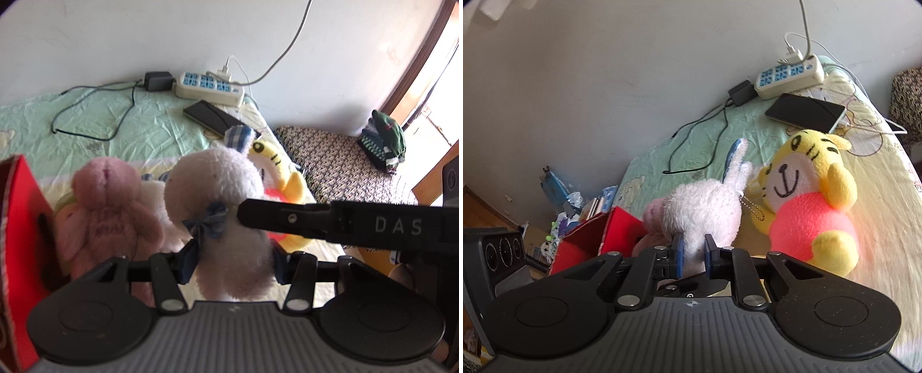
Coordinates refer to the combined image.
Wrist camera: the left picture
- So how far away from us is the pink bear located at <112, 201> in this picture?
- Looks like 15.7 centimeters.
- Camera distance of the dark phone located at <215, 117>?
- Roughly 43.4 centimeters from the viewpoint.
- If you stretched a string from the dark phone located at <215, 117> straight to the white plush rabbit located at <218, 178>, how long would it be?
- Roughly 34.7 centimeters.
